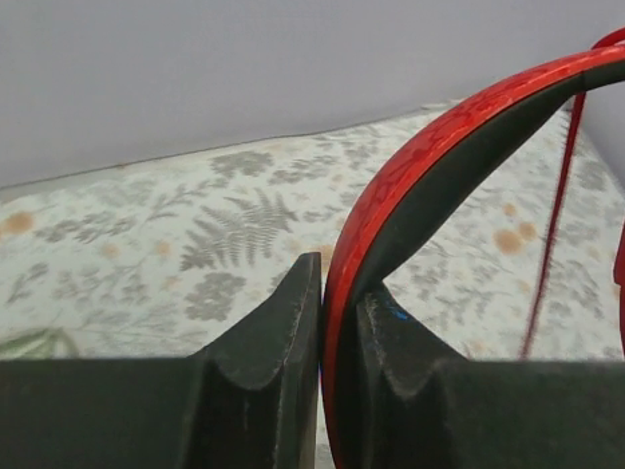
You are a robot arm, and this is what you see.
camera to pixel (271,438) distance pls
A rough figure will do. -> About 6 centimeters.
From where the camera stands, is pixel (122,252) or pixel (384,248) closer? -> Pixel (384,248).
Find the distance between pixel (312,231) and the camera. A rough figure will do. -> About 67 centimeters.
